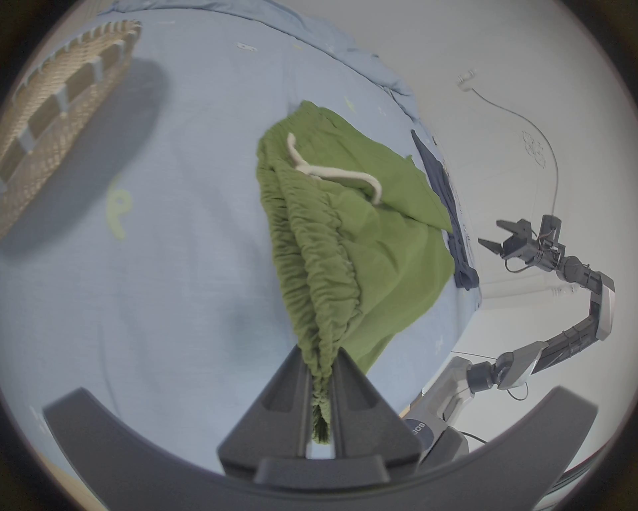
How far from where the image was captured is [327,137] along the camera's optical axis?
190 millimetres

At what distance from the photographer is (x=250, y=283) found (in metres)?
0.127

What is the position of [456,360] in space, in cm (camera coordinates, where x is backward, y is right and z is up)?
(-38.0, 41.0, -31.6)

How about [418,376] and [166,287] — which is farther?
[418,376]

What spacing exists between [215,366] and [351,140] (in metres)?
0.289

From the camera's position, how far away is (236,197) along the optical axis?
0.434ft

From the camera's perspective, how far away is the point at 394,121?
45.6 cm

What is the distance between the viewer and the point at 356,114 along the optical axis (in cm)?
29.7

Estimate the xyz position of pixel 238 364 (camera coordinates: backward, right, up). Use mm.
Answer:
(-108, -61, -82)

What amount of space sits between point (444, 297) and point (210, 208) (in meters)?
0.481

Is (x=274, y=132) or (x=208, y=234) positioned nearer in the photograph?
(x=208, y=234)

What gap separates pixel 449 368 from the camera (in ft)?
1.162

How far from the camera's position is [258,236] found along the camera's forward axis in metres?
0.138

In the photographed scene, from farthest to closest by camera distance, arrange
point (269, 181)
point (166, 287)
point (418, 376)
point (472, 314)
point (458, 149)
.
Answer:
1. point (458, 149)
2. point (472, 314)
3. point (418, 376)
4. point (269, 181)
5. point (166, 287)

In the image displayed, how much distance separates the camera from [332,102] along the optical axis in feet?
0.844

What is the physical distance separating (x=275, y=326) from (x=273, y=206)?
99 mm

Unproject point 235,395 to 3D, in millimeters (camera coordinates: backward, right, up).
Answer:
(-99, -64, -106)

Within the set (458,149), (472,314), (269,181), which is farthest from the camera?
(458,149)

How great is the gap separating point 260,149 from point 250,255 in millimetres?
109

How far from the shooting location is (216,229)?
4.69 inches

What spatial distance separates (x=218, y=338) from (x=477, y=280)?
831mm

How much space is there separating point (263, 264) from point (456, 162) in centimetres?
119.5

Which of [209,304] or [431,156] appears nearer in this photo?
[209,304]
